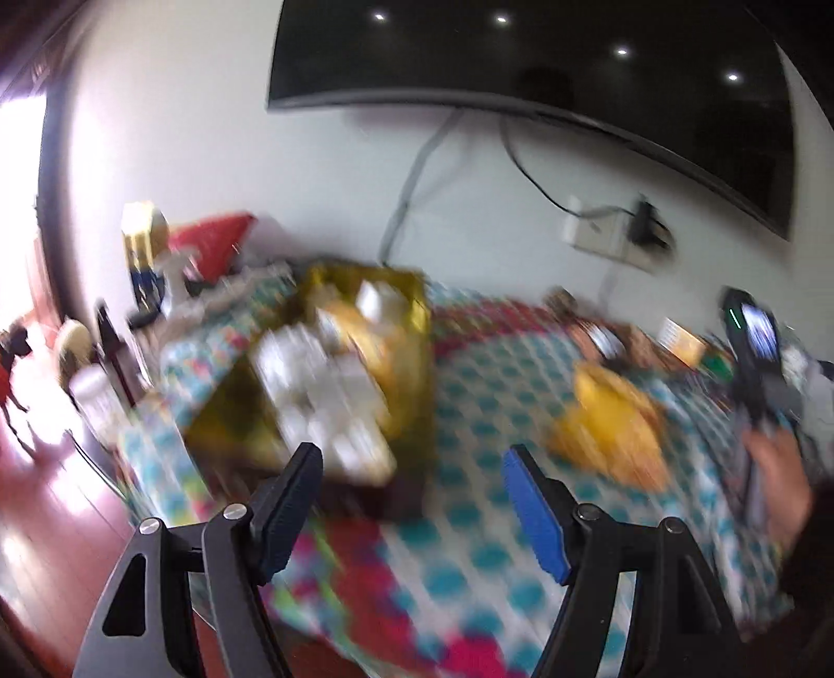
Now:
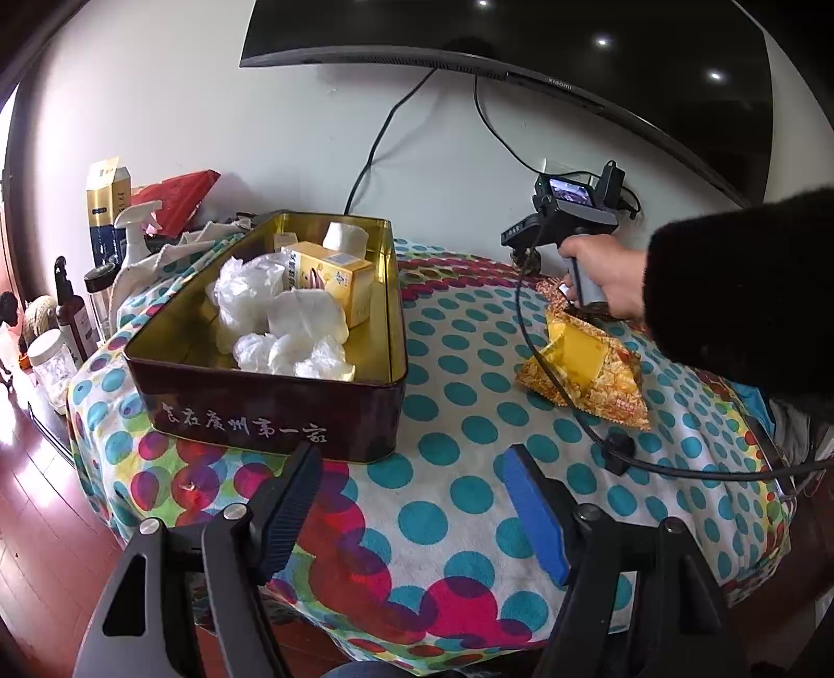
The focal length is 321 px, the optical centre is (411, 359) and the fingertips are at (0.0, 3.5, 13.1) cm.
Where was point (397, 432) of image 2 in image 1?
[426, 496]
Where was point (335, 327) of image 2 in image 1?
[370, 403]
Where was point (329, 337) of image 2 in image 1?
[365, 414]
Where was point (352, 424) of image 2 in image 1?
[384, 486]
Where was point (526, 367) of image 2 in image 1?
[555, 430]
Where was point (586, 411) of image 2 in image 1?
[608, 472]
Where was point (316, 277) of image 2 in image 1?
[352, 343]
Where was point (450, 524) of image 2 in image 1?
[469, 585]
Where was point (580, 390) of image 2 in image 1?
[604, 453]
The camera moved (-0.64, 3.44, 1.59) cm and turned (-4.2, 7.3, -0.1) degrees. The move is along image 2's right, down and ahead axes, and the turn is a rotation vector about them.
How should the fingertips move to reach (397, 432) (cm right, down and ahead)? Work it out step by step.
Match in image 1: (426, 496)
Lens distortion: too large to triangulate
Estimated depth: about 17.1 cm
Right of the camera = (x - centre x) * depth / focal length = (397 - 411) * 17.1 / 321 = -0.7 cm
Down from the camera = (y - centre y) * depth / focal length = (432 - 359) * 17.1 / 321 = 3.9 cm
From the fingertips = (right, down, depth) - fingertips = (-0.7, 3.9, 17.1) - (0.0, 3.5, 13.1) = (-0.7, 0.4, 4.0) cm
Would the fingertips close on that exact spot? no
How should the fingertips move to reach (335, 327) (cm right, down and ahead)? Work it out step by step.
Match in image 1: (370, 403)
Lens distortion: small
With the camera's turn undone = (370, 403) rotated by (4.2, -7.3, 0.1) degrees = (328, 380)
Disparity in y = 380 - 327 = 53 px
Pixels from centre = 380 - 359 = 21 px
Depth = (focal length * move down - pixels from centre * move ahead) / disparity = (321 * 3.44 - 21 * 1.59) / 53 = (1104.24 - 33.39) / 53 = 1070.85 / 53 = 20.2 cm
Right of the camera = (x - centre x) * depth / focal length = (335 - 411) * 20.2 / 321 = -4.8 cm
Down from the camera = (y - centre y) * depth / focal length = (327 - 359) * 20.2 / 321 = -2.0 cm
From the fingertips = (right, down, depth) - fingertips = (-4.8, -2.0, 20.2) - (0.0, 3.5, 13.1) = (-4.8, -5.5, 7.1) cm
Would the fingertips close on that exact spot? no
